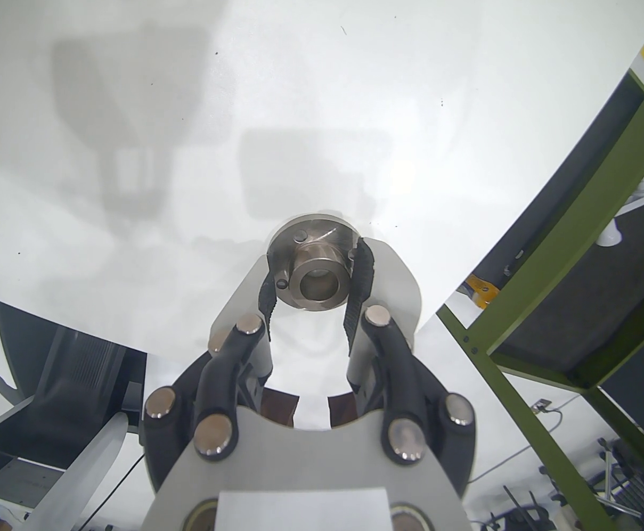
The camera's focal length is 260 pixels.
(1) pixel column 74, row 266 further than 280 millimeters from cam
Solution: no
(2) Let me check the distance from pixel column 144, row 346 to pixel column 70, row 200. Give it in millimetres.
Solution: 99 millimeters
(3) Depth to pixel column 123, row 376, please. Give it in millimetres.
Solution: 579 millimeters
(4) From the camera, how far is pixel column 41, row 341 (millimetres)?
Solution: 519 millimeters
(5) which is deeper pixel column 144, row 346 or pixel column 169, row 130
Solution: pixel column 144, row 346
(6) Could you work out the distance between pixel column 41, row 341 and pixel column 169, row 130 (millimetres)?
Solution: 737 millimeters
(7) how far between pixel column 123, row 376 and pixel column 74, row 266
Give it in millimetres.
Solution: 619 millimeters
